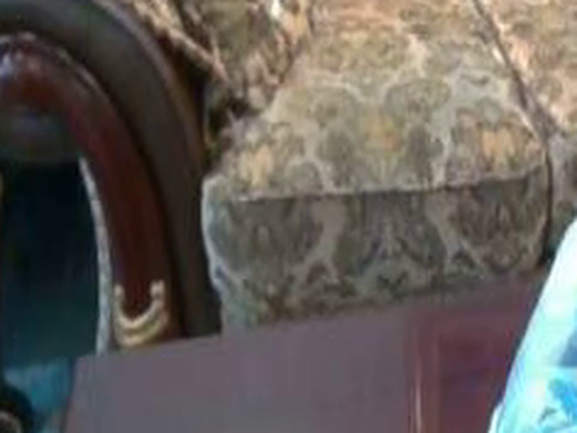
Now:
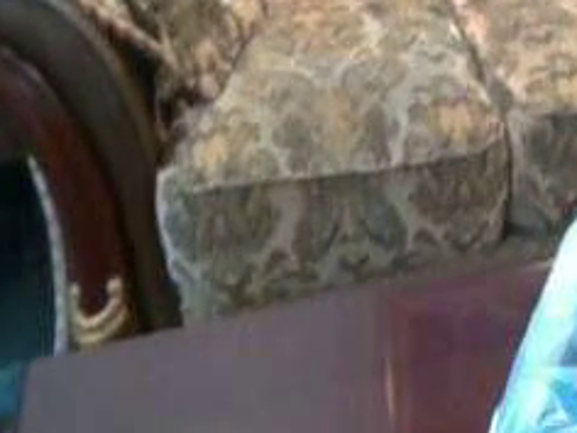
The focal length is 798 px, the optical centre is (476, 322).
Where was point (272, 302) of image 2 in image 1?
[310, 314]
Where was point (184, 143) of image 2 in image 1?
[231, 152]
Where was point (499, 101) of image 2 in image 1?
[542, 127]
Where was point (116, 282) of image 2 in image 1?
[159, 286]
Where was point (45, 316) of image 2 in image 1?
[89, 316]
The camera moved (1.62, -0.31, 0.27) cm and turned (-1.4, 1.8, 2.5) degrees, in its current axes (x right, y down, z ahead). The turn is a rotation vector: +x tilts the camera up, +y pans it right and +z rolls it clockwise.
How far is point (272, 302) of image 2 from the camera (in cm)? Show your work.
In image 1: (310, 314)
Lens distortion: small
Without the rotation = (310, 314) rotated by (1.4, -1.8, -2.5) degrees = (283, 302)
Disparity in x = 283 - 272 = 11 px
Pixels from centre = 283 - 476 = -193 px
Depth = (focal length · move right - pixels from centre · move ahead) / disparity = (798 · 1.62 - (-193) · 0.27) / 11 = (1292.76 - (-52.11)) / 11 = 1344.87 / 11 = 122.3 cm
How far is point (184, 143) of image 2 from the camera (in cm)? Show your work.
In image 1: (231, 152)
Lens distortion: small, but non-square pixels can throw off triangulation
Depth by eye ≈ 115.5 cm
